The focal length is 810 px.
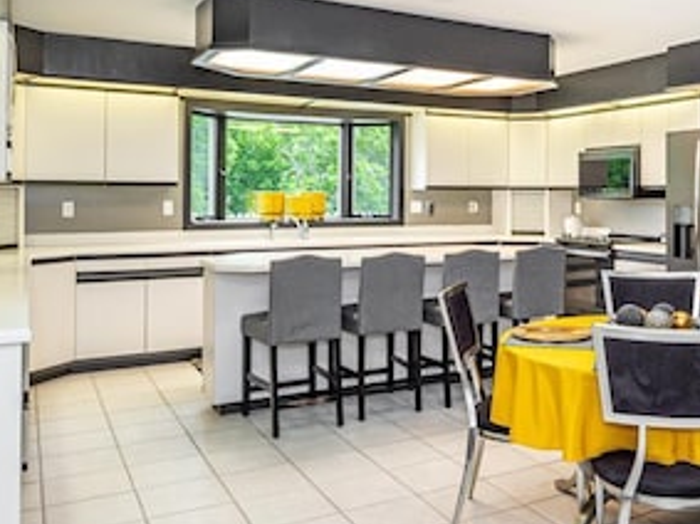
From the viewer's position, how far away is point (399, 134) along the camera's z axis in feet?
24.6

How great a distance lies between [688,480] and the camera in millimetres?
2354

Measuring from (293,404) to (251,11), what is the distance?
227cm

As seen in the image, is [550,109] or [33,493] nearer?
[33,493]

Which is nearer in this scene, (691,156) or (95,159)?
(691,156)

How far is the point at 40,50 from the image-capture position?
598 centimetres

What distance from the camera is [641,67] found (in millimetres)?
5978

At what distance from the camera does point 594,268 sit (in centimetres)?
621

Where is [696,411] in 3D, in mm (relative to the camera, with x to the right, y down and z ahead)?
(976, 426, 2210)

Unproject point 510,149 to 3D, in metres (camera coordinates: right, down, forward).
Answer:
(1.53, -1.07, 7.55)

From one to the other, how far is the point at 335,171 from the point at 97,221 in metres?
1.96

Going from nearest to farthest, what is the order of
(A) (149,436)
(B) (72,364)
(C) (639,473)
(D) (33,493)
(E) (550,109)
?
(C) (639,473)
(D) (33,493)
(A) (149,436)
(B) (72,364)
(E) (550,109)

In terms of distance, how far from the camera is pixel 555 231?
754 centimetres

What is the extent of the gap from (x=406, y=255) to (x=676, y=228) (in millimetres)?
2058

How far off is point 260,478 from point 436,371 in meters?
1.90

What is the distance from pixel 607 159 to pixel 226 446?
379 centimetres

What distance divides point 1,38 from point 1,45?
0.10ft

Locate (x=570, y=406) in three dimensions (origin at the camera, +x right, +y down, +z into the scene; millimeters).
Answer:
(707, 462, 2574)

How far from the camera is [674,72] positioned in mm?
5517

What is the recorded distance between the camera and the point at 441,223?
764 cm

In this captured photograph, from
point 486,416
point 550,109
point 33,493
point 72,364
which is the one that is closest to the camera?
point 486,416

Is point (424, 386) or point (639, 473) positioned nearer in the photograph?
point (639, 473)

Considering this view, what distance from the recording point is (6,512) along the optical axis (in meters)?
2.54
